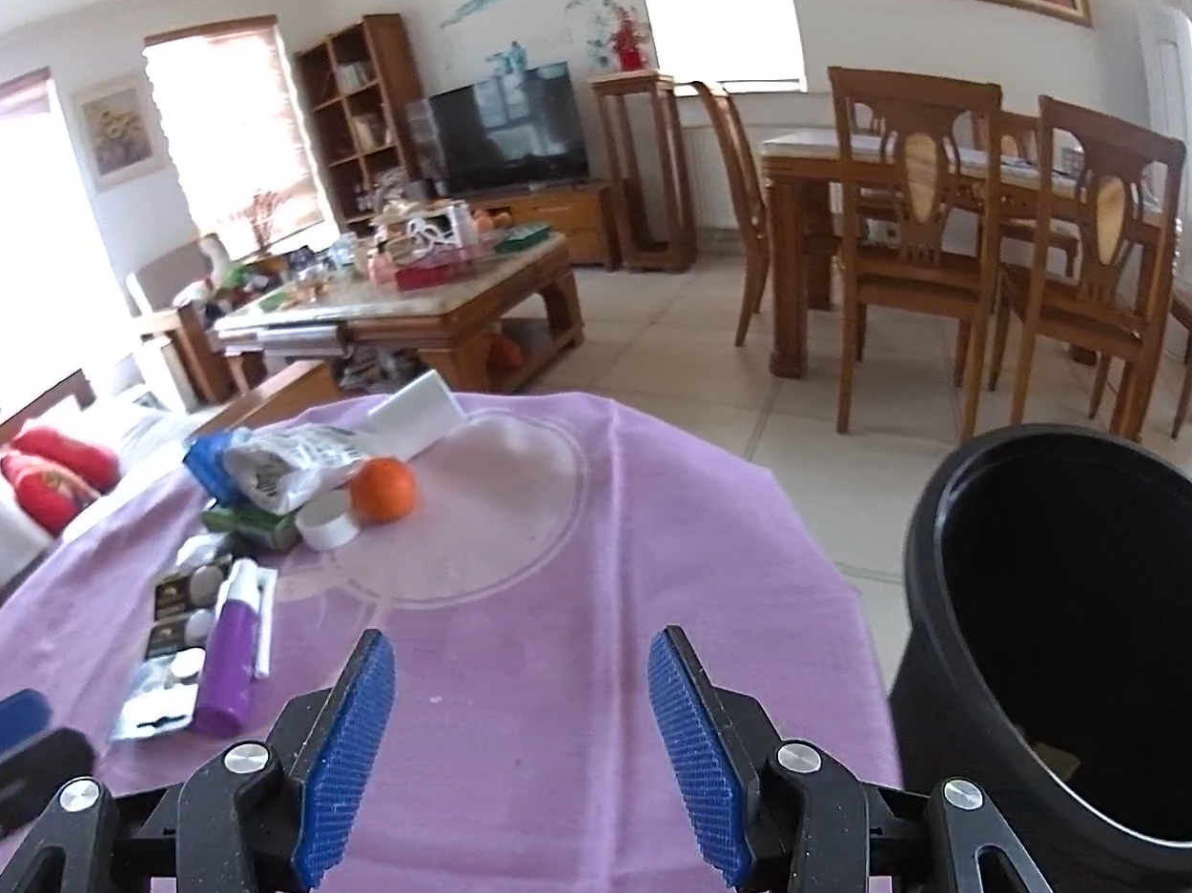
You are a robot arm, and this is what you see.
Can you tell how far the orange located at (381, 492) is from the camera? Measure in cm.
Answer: 30.9 cm
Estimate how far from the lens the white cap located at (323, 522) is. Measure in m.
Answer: 0.307 m
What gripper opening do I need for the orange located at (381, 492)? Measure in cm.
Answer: 3.6 cm
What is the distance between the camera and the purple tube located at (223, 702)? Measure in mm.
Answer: 215 mm
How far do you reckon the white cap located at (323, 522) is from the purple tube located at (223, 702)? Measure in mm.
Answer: 118 mm
